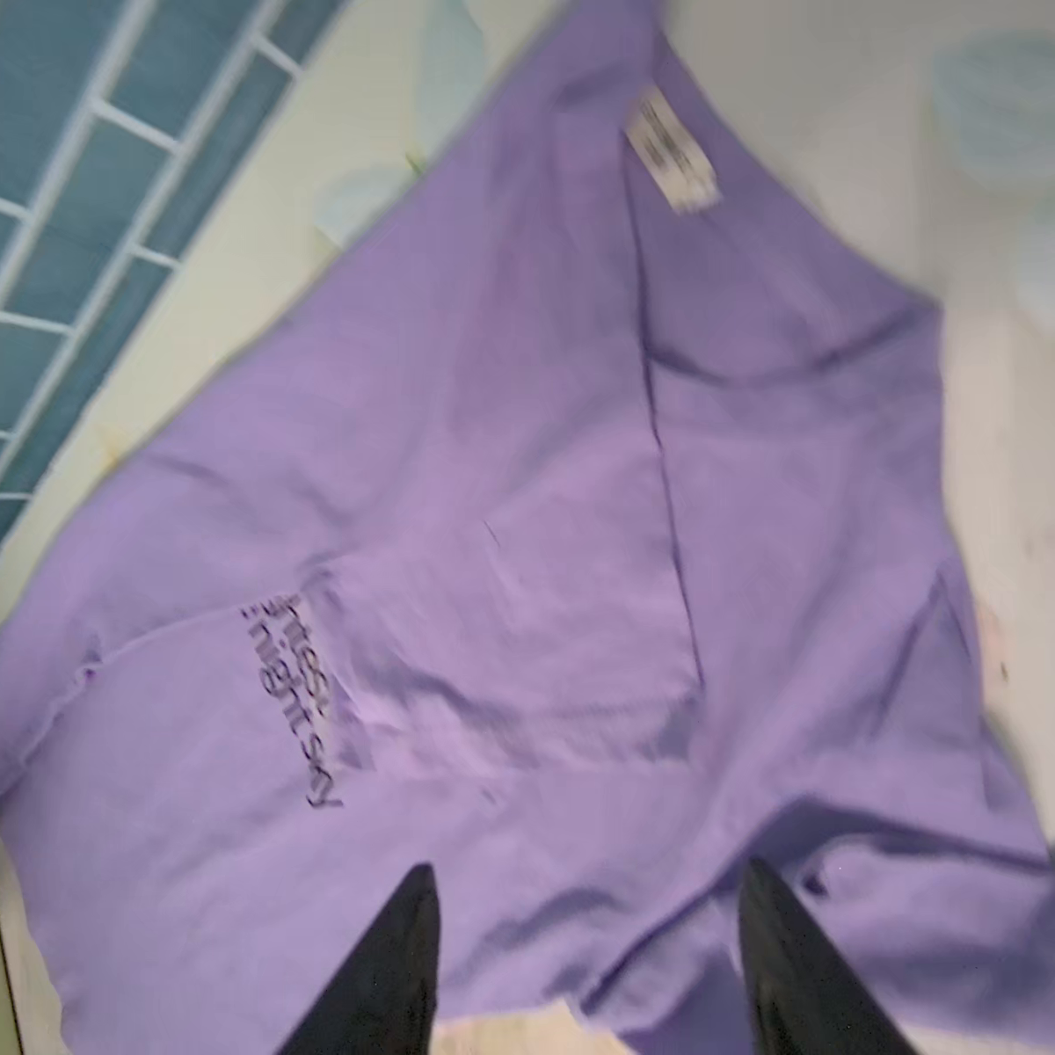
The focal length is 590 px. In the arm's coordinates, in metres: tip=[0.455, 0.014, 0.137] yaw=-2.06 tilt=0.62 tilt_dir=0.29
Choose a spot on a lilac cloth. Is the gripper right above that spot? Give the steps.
Lilac cloth: at (511, 599)
Spot straight below the gripper: (735, 694)
Gap right in the image ≈ -0.088 m
Gap up in the image ≈ 0.027 m
Image right, in the arm's axes = (cos(yaw), sin(yaw)) = (cos(-2.06), sin(-2.06)) = (-0.470, -0.883)
Image up, in the arm's axes = (-sin(yaw), cos(yaw)) = (0.883, -0.470)
Move = gap right × image right + gap up × image up = -0.088 × (-0.470, -0.883) + 0.027 × (0.883, -0.470) = (0.065, 0.065) m
Target = tip + move = (0.455, 0.014) + (0.065, 0.065) = (0.520, 0.079) m
Length of the move = √(0.065² + 0.065²) = 0.092 m
Lined up (within 0.02 m)? 0.092 ≥ 0.02, so no
